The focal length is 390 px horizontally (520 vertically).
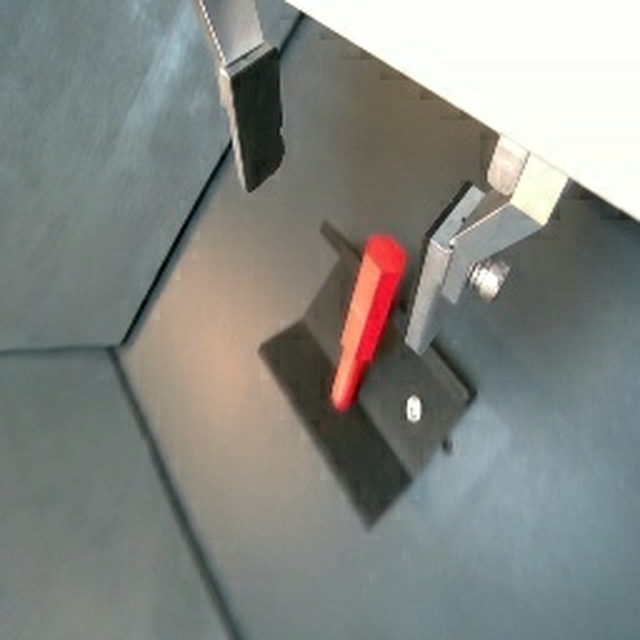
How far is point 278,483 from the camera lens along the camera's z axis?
30.7 centimetres

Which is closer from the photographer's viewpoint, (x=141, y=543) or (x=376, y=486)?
(x=376, y=486)

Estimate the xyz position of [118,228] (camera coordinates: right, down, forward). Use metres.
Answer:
(-0.185, -0.065, 0.369)

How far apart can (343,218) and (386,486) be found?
0.495 feet

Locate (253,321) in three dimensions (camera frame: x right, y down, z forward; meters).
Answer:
(-0.050, 0.001, 0.334)

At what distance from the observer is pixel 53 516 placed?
1.082 ft

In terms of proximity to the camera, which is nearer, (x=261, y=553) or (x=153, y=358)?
(x=261, y=553)

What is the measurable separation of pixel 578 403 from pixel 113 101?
39.1cm

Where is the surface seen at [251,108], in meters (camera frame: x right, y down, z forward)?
(-0.023, -0.059, 0.145)

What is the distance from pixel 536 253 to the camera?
239 millimetres

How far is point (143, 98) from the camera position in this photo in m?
0.341

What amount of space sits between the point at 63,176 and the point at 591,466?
1.430ft

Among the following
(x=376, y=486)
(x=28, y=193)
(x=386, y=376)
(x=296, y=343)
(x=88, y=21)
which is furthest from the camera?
(x=28, y=193)

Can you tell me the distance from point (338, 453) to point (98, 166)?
290 millimetres

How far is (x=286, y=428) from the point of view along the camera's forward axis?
0.309 metres

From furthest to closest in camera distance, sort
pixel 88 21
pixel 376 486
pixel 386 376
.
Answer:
1. pixel 88 21
2. pixel 386 376
3. pixel 376 486

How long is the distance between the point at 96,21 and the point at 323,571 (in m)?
0.377

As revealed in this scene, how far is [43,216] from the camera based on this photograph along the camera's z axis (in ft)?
1.179

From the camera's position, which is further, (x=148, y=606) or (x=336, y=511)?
(x=148, y=606)

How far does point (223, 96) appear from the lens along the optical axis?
14.2 centimetres

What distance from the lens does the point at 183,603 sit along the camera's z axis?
312 mm

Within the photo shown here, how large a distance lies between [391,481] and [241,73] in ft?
0.644

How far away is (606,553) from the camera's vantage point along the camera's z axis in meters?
0.209
